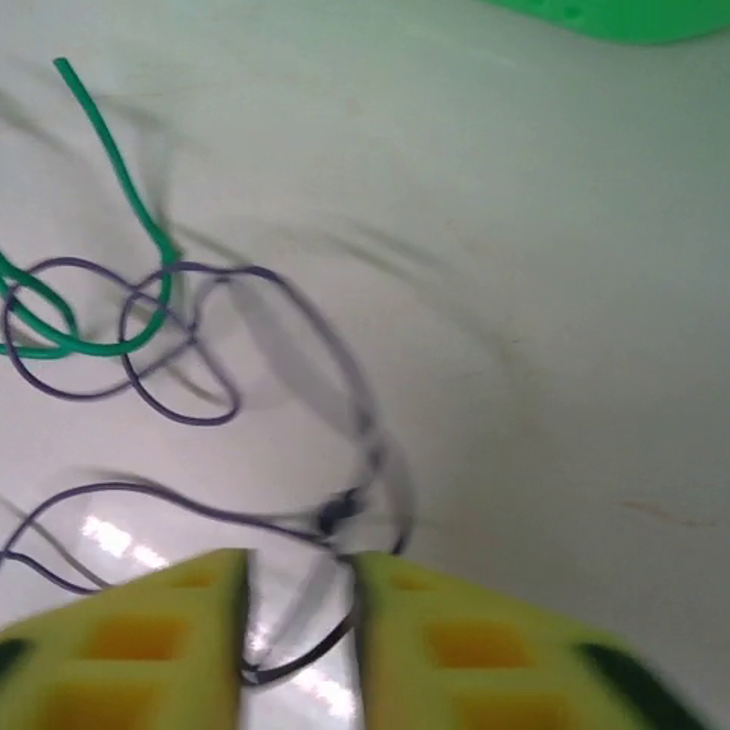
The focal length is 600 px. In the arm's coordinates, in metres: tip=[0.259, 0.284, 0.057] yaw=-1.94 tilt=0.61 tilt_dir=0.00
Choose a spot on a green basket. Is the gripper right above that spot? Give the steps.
Green basket: at (625, 22)
Spot straight below the gripper: (349, 530)
Gap right in the image ≈ 0.057 m
Gap up in the image ≈ 0.099 m
Image right, in the arm's axes = (cos(yaw), sin(yaw)) = (cos(-1.94), sin(-1.94)) = (-0.361, -0.933)
Image up, in the arm's axes = (-sin(yaw), cos(yaw)) = (0.933, -0.361)
Move = gap right * image right + gap up * image up = 0.057 * (-0.361, -0.933) + 0.099 * (0.933, -0.361) = (0.072, -0.089) m
Goal = tip + move = (0.259, 0.284) + (0.072, -0.089) = (0.331, 0.195) m
Length of the move = sqrt(0.072^2 + (-0.089)^2) = 0.114 m
Lined up (within 0.02 m)? 0.114 >= 0.02, so no
